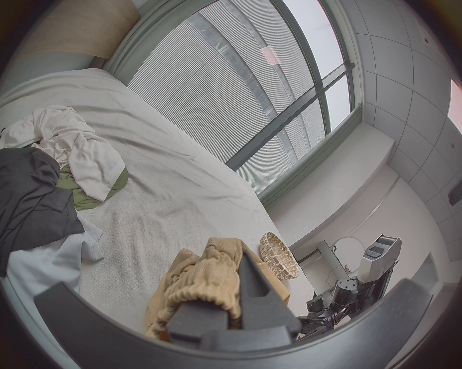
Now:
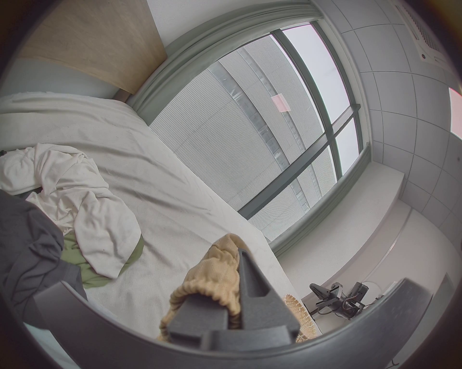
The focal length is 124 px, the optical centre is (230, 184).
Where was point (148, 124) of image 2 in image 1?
[126, 84]
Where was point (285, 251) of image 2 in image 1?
[272, 202]
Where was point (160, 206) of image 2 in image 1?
[143, 149]
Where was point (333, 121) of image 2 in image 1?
[324, 75]
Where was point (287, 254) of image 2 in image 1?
[274, 204]
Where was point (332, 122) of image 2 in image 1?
[322, 77]
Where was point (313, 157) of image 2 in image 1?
[300, 109]
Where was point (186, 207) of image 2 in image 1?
[168, 152]
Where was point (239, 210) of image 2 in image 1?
[226, 162]
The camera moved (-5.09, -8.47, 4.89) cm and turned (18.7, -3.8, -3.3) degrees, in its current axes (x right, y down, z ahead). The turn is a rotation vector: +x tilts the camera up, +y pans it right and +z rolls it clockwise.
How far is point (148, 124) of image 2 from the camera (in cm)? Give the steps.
Match in image 1: (126, 84)
Lens distortion: too large to triangulate
Depth by eye ≈ 80.8 cm
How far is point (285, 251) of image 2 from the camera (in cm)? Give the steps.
Match in image 1: (272, 202)
Lens distortion: too large to triangulate
Depth by eye ≈ 170.1 cm
